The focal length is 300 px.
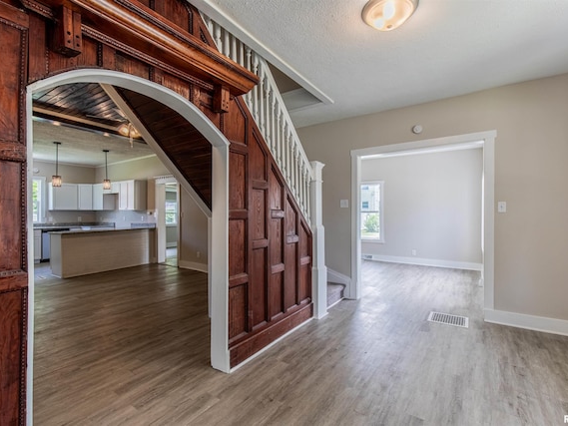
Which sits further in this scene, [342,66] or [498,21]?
[342,66]

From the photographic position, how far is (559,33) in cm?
234

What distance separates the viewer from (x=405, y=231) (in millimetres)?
6835

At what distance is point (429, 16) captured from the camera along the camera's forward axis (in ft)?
6.97

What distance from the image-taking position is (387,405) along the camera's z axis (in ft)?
6.42

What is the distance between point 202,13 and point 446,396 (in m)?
3.16

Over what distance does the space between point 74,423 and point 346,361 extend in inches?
75.8

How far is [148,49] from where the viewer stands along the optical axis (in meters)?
1.67

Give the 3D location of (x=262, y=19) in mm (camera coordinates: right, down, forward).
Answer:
(-161, -1404, 2159)

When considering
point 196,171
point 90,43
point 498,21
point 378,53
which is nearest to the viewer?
point 90,43

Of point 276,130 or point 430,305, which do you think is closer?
point 276,130

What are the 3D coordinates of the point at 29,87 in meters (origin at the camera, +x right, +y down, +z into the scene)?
(-1.11, -0.55, 1.27)

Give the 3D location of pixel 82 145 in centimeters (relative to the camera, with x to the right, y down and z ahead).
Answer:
(-405, -136, 589)

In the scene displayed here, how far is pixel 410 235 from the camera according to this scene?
22.2 ft

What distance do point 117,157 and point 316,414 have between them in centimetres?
725

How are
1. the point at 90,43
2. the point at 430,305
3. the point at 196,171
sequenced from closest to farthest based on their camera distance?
the point at 90,43 → the point at 196,171 → the point at 430,305

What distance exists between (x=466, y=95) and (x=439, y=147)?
0.62 metres

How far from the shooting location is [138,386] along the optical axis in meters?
2.12

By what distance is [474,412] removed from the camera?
1897 mm

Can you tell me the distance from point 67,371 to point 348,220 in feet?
11.4

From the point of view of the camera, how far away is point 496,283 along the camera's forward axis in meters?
3.38

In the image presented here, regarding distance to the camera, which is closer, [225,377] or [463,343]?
[225,377]

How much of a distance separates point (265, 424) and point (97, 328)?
7.53 ft
